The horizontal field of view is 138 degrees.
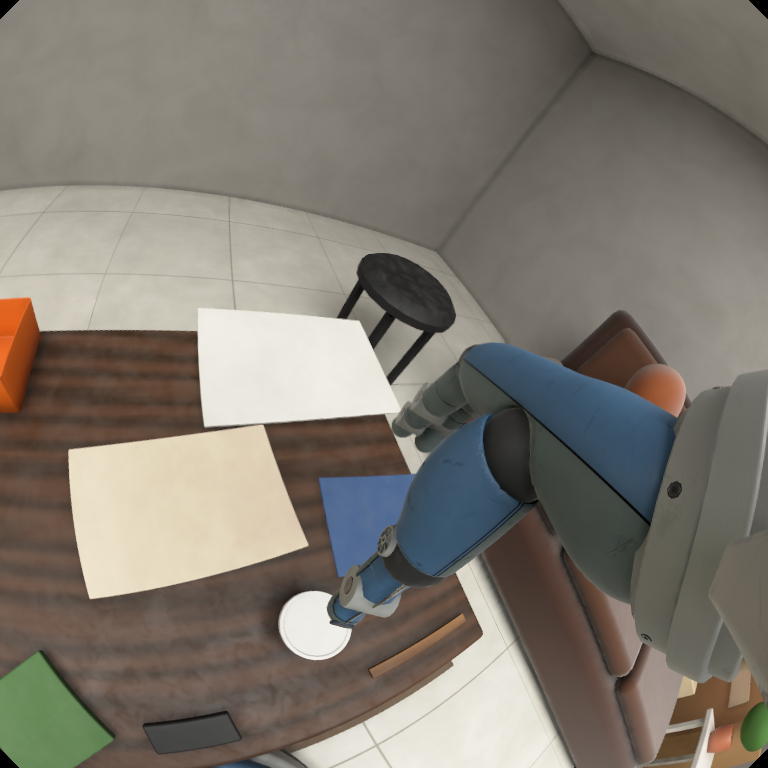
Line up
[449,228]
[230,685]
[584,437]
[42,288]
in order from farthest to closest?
[449,228], [42,288], [230,685], [584,437]

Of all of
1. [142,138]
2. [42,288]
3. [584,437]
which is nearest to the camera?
[584,437]

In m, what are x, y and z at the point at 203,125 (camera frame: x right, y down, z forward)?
(-1.082, -1.549, 1.248)

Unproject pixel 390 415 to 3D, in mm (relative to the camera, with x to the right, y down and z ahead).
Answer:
(26, 127, 1280)

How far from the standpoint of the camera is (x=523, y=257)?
2226 millimetres

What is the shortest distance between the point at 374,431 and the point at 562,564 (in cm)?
79.0

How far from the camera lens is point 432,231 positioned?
272.0cm

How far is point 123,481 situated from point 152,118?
6.768 ft

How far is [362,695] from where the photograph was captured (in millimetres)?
324

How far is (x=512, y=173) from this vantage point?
2193mm

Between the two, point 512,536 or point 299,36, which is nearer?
point 512,536

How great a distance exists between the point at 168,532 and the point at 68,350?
0.40 metres

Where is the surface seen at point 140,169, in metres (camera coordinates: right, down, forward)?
(-1.523, -1.341, 1.258)

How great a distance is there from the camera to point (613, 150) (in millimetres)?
1458

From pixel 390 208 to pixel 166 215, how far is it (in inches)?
67.46

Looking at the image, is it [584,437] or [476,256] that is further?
[476,256]

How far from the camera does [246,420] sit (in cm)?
53.0

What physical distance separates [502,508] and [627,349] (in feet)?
5.27

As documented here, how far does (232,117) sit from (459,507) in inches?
88.00

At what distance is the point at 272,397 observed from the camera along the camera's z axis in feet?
1.93

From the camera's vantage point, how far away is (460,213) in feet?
8.63

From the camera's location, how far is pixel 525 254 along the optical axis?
220.9 cm
